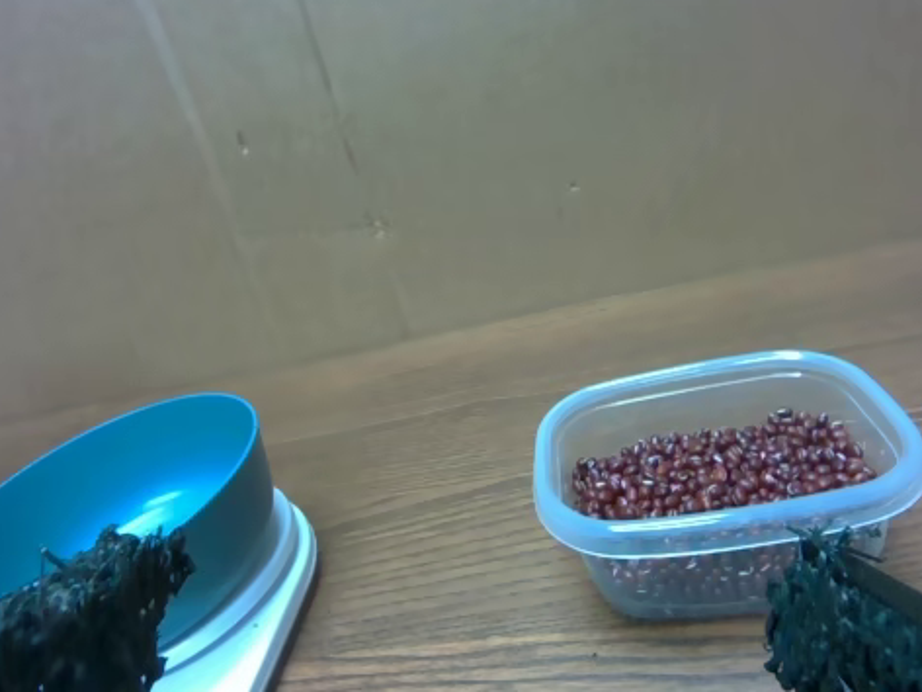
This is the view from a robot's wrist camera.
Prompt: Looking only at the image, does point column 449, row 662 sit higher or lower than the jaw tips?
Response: lower

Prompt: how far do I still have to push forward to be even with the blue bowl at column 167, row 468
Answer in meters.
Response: 0.259

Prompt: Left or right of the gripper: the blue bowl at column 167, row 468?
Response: left

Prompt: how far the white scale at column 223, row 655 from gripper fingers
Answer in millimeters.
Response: 275

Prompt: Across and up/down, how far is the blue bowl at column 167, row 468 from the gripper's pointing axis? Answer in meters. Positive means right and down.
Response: -0.203, 0.172

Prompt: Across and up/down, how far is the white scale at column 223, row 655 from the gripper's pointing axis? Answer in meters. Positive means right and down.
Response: -0.127, 0.198

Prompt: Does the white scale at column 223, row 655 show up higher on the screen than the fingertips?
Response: no

